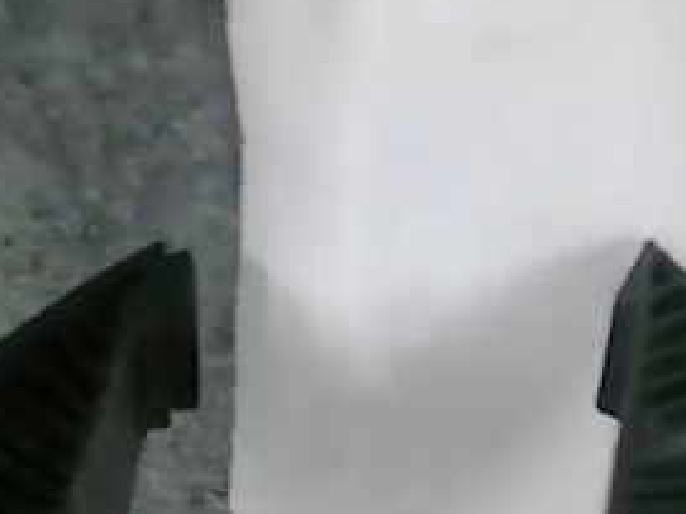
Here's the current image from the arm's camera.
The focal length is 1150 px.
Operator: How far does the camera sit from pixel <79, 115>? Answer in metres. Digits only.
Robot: 0.127
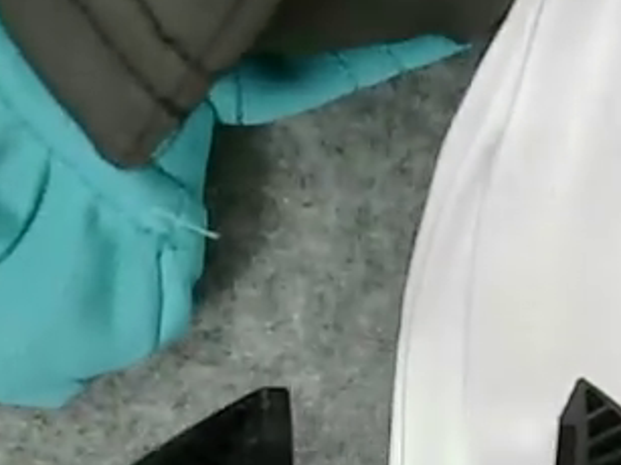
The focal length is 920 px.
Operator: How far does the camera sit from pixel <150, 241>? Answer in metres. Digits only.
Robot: 0.133
